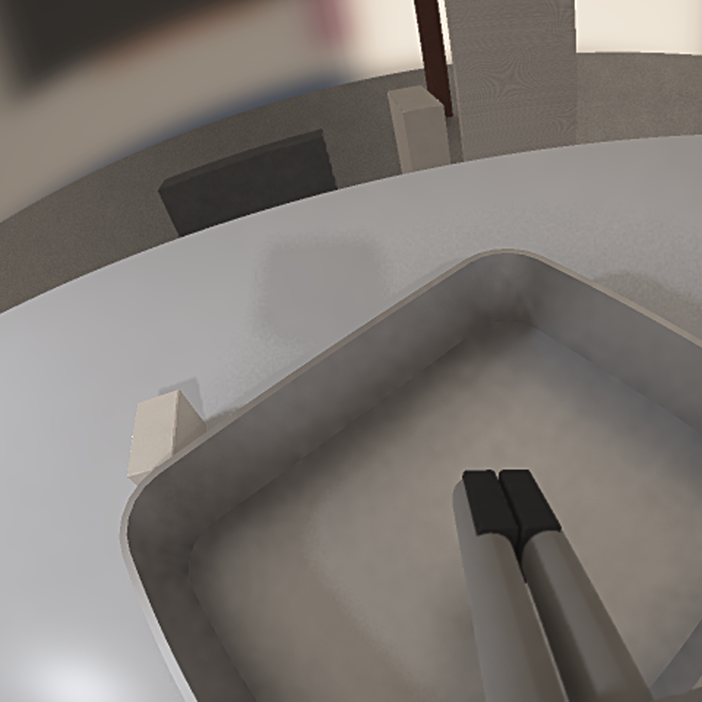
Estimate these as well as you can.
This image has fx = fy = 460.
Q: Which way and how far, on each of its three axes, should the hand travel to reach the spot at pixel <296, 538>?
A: Left by 7.0 cm, down by 4.1 cm, forward by 3.8 cm
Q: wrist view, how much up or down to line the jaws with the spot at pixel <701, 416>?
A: Up by 0.6 cm
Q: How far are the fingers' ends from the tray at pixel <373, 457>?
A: 7.8 cm
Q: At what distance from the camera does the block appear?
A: 18.3 cm
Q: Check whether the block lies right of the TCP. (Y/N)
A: N
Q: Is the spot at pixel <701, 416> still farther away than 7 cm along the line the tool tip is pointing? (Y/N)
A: N
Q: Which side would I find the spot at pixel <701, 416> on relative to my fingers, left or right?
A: Right
